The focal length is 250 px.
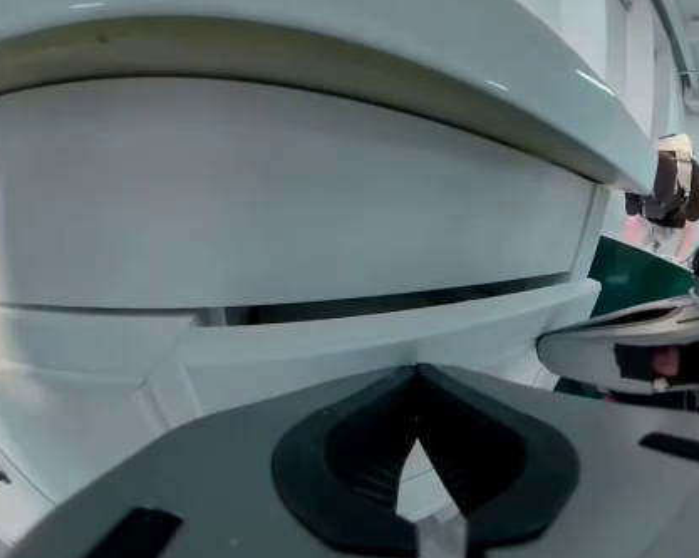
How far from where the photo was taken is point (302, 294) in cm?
11.9

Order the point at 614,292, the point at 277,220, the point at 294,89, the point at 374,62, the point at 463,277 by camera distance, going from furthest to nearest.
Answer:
the point at 614,292 > the point at 463,277 > the point at 277,220 > the point at 294,89 > the point at 374,62

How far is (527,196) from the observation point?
0.125m

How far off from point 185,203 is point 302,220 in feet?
0.152

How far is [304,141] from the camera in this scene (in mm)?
90

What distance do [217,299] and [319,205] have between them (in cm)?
6.0

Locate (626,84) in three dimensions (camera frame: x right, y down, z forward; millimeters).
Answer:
(1887, -1393, 771)

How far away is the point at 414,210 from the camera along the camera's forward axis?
11.8cm

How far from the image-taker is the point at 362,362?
10.0 centimetres

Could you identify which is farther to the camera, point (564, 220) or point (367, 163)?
point (564, 220)

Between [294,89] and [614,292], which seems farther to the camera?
[614,292]

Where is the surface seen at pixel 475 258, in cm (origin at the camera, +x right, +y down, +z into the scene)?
(7.3, -1.1, 13.4)

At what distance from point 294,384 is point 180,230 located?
7.8 cm

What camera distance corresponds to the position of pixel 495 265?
139 millimetres

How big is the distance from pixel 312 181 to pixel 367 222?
3.5 centimetres

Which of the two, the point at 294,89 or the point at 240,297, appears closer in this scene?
the point at 294,89

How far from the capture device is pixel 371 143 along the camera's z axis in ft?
0.350

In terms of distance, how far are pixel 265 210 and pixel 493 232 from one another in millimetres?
121

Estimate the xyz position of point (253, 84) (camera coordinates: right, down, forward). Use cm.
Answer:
(-3.8, -6.6, 7.5)

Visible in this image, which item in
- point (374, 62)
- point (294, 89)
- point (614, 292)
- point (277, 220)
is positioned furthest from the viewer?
point (614, 292)

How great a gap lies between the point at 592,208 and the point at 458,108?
0.623ft

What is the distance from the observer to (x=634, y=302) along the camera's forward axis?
22.6 centimetres

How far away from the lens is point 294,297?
119 mm
